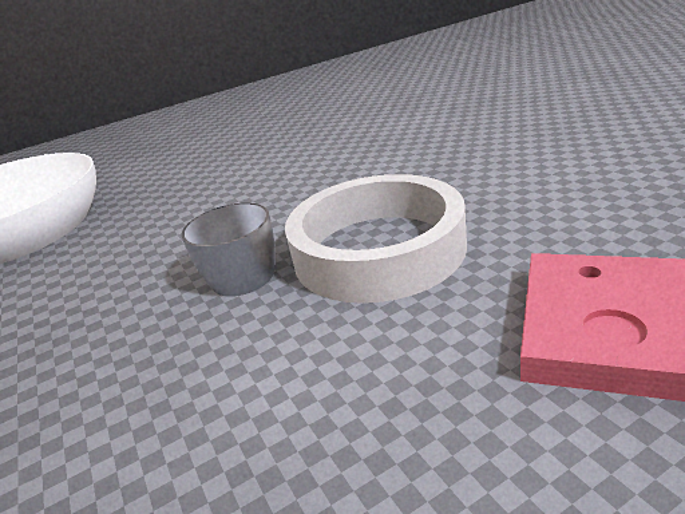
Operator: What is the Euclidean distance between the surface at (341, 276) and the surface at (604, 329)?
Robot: 111 millimetres
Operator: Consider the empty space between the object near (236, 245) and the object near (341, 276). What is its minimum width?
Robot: 6 millimetres
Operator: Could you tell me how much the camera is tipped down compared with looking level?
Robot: 31 deg
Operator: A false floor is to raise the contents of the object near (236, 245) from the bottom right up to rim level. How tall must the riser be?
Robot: 30 millimetres
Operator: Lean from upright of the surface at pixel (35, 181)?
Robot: 29 deg
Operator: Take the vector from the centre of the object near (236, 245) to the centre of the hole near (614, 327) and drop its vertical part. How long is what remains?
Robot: 183 millimetres
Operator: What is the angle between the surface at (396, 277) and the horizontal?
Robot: 90 deg
